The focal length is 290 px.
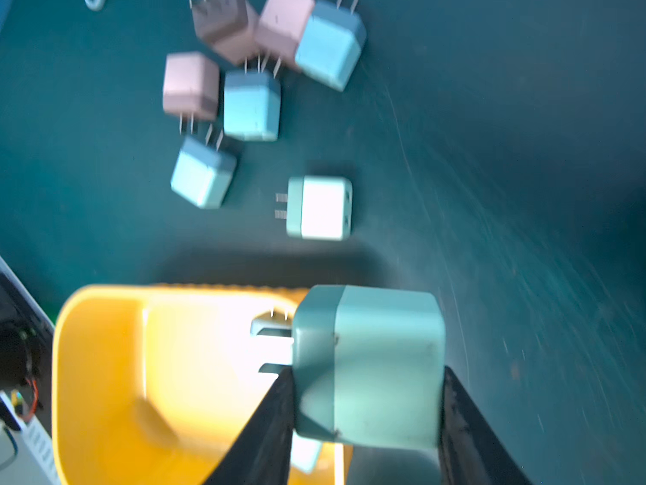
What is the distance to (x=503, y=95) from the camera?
0.188 m

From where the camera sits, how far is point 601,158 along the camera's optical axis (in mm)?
168

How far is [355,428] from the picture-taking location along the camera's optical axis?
0.086 meters

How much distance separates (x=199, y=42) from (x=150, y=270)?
0.213m

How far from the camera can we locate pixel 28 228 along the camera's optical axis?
0.382 meters

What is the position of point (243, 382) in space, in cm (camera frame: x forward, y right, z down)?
(27.4, -6.9, 11.5)

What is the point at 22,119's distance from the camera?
38.4cm

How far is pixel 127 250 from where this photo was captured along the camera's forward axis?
0.325 meters

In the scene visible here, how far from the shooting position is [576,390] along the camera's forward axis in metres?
0.180

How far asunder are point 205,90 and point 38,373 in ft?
1.131

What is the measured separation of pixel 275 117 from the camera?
244mm

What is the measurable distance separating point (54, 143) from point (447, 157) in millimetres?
431

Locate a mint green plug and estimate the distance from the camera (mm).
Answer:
(384, 351), 82 mm

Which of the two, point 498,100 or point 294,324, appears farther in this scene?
point 498,100

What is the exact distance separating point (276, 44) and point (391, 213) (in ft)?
0.501

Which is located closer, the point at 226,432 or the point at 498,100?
the point at 498,100

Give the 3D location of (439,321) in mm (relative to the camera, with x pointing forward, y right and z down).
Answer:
(81, 34, 21)

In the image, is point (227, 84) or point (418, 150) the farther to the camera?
point (227, 84)
